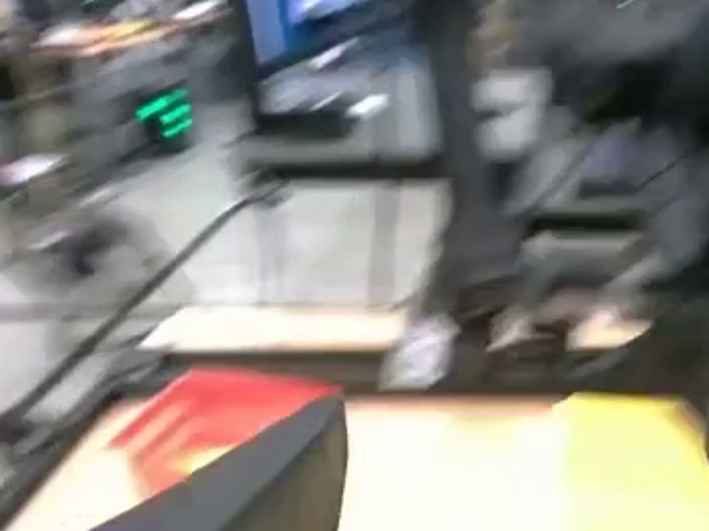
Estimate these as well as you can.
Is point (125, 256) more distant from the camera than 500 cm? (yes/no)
no

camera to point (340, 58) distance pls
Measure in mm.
about 1124 mm

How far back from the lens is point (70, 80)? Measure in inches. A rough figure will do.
about 168 in

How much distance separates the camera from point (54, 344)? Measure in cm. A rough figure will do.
about 261 cm

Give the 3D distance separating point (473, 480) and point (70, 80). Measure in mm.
about 4316 mm

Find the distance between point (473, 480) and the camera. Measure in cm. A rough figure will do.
about 53 cm

